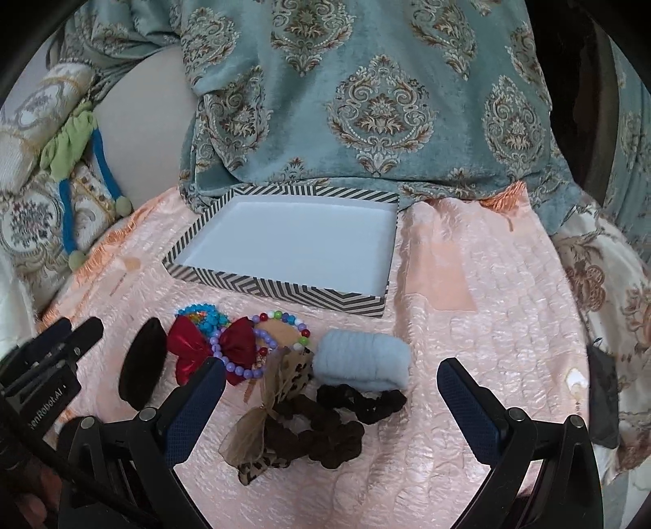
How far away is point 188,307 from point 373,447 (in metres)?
0.274

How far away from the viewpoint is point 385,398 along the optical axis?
0.190 metres

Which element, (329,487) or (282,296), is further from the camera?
(282,296)

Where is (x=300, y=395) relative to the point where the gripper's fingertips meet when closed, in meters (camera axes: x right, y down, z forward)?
(-0.024, 0.054, 0.069)

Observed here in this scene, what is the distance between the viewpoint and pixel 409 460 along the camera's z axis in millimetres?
158

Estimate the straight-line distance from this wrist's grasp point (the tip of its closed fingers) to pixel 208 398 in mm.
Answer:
66

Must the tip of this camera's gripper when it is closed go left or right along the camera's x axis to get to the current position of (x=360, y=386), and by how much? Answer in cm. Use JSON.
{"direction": "right", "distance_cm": 2.6}

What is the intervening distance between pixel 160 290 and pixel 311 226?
0.868 ft

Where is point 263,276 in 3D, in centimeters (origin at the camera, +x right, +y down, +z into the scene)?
(-8.7, -1.7, 32.9)

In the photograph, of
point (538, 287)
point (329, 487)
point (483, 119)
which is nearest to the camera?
point (329, 487)

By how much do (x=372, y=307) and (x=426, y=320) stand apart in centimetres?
5.9

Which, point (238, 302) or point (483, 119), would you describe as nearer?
point (238, 302)

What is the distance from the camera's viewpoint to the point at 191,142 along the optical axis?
44.9 centimetres

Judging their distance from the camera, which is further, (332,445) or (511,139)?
(511,139)

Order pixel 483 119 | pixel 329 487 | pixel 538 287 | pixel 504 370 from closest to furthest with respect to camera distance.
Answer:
pixel 329 487, pixel 504 370, pixel 538 287, pixel 483 119

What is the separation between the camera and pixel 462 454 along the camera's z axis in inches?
6.17

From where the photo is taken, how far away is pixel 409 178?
441 mm

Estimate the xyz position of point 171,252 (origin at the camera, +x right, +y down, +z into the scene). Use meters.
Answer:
(-0.248, -0.058, 0.338)

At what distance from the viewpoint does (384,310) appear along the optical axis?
257 millimetres

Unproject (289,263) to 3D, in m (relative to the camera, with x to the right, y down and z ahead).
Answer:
(-0.054, -0.036, 0.342)

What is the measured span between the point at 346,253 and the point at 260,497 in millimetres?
309

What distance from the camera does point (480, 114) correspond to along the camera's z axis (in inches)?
13.32

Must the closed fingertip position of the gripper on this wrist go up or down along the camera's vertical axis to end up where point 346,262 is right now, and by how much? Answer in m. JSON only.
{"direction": "up", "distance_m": 0.072}

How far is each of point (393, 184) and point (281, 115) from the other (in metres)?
0.269

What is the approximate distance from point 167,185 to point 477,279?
31.99 inches

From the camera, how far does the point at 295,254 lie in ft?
1.158

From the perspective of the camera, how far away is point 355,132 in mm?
417
